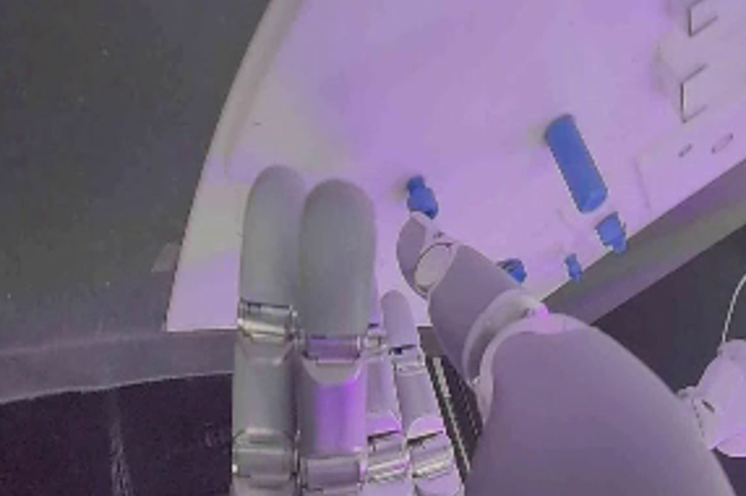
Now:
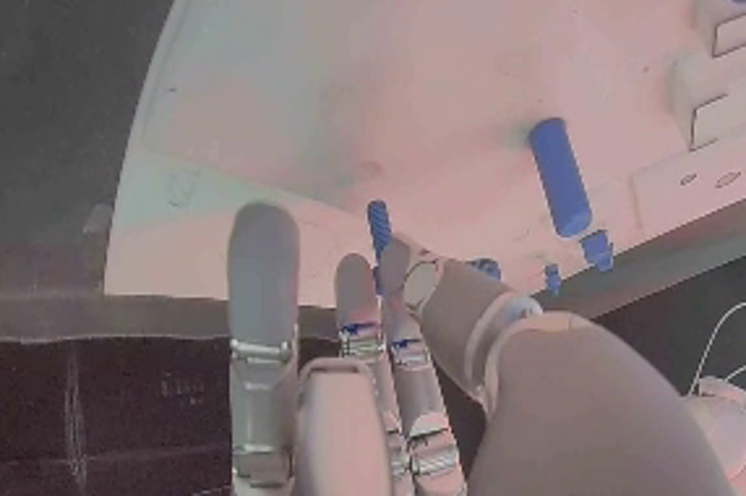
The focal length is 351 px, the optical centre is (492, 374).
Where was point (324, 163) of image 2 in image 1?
[377, 180]
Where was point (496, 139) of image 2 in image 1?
[518, 141]
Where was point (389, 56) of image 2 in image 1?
[431, 81]
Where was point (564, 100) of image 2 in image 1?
[571, 97]
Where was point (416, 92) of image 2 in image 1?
[452, 109]
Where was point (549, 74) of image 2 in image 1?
[557, 78]
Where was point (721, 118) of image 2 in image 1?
[706, 88]
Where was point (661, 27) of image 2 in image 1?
[643, 21]
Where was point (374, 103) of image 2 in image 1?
[419, 122]
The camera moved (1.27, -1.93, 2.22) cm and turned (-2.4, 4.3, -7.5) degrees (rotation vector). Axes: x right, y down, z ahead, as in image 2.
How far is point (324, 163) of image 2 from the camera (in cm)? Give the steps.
Match in image 1: (377, 180)
Lens distortion: too large to triangulate
Depth by eye ≈ 12.6 cm
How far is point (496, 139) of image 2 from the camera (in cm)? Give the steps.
Match in image 1: (518, 141)
Lens distortion: too large to triangulate
Depth by eye ≈ 14.9 cm
